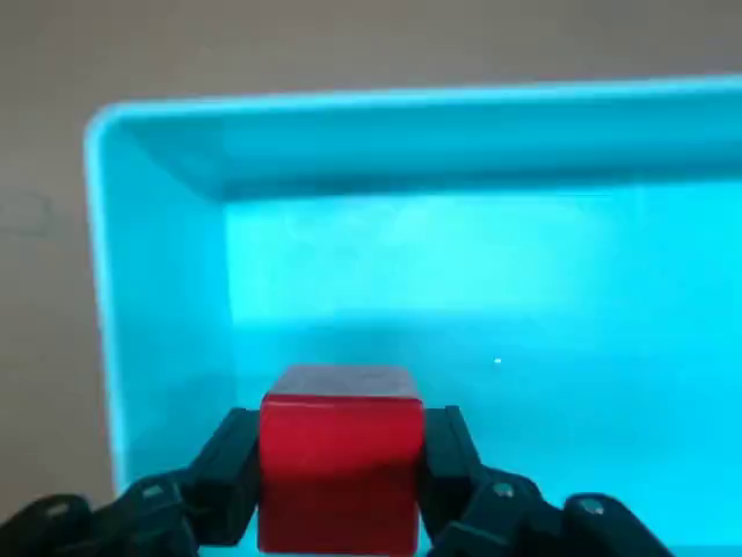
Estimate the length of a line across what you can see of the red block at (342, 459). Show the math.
Actual size ≈ 4.1 cm
Endpoints: (260, 458), (416, 461)
Apparent size = √((416 − 260)² + (461 − 458)²) = 156 px
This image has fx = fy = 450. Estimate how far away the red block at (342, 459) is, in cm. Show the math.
Distance = focal length × actual size ÷ apparent size = 450 × 4.1 ÷ 156 = 11.8 cm
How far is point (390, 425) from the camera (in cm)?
11.7
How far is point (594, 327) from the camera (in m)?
0.252
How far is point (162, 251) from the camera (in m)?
0.187
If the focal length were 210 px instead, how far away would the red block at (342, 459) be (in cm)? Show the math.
Distance = focal length × actual size ÷ apparent size = 210 × 4.1 ÷ 156 = 5.5 cm
